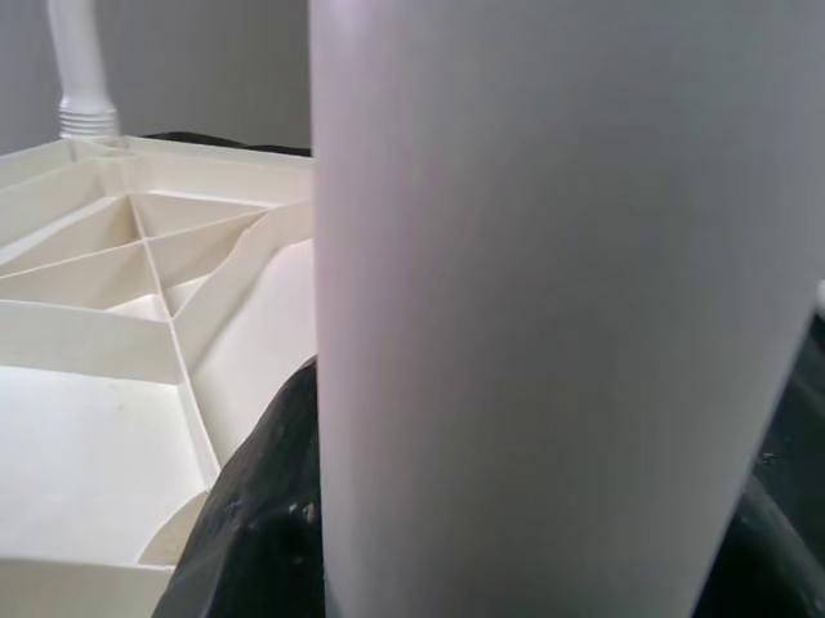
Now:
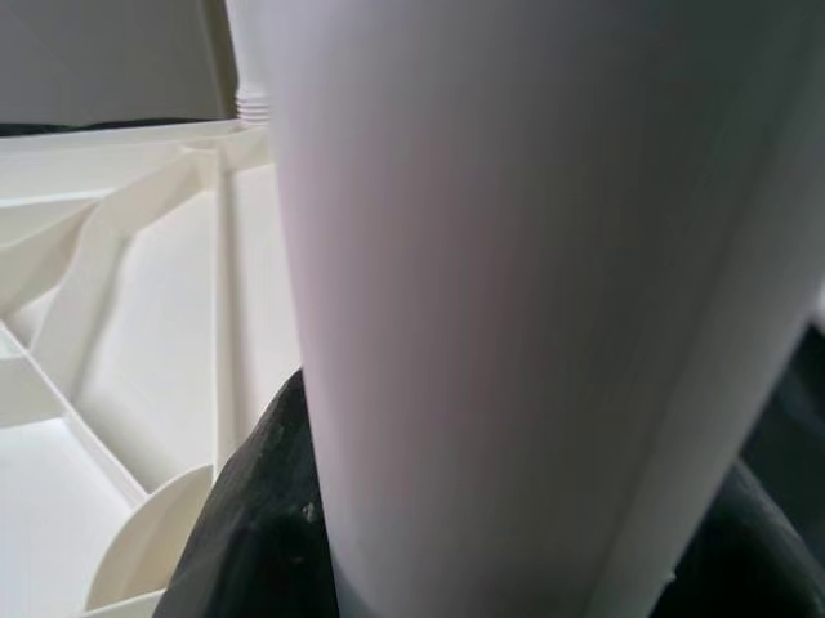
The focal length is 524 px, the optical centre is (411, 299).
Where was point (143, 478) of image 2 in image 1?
hidden
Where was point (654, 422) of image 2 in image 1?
out of view
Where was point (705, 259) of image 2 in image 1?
out of view
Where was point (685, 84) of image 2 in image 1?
out of view
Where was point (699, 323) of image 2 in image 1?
out of view
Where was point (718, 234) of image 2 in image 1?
out of view
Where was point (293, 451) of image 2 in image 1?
on the gripper
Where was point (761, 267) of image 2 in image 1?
out of view
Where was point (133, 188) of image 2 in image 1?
[290, 207]
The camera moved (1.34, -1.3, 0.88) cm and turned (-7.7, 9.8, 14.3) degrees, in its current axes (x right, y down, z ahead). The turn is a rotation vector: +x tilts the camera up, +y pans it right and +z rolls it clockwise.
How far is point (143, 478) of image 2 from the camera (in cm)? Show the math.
Match in image 1: hidden, so can't triangulate
Depth by eye ≈ 16.7 cm
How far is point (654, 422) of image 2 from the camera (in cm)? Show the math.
Match in image 1: out of view, so can't triangulate
Depth by eye ≈ 5.5 cm
